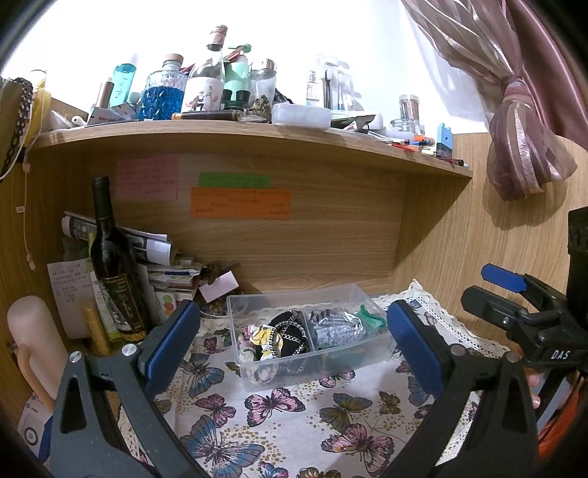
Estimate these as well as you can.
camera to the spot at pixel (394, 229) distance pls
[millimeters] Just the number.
575

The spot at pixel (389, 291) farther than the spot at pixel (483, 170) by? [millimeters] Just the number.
298

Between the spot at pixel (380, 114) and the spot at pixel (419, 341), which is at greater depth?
spot at pixel (380, 114)

